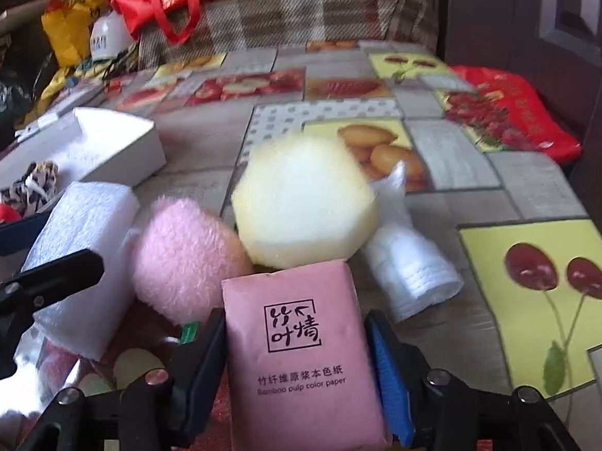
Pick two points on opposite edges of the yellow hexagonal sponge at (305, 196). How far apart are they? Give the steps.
True size ≈ 6.3 cm
Endpoints: (233, 209), (371, 186)
Apparent size = √((371 − 233)² + (209 − 186)²) = 140 px
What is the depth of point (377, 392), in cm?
8.8
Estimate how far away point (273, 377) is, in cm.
9.3
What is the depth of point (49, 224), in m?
0.145
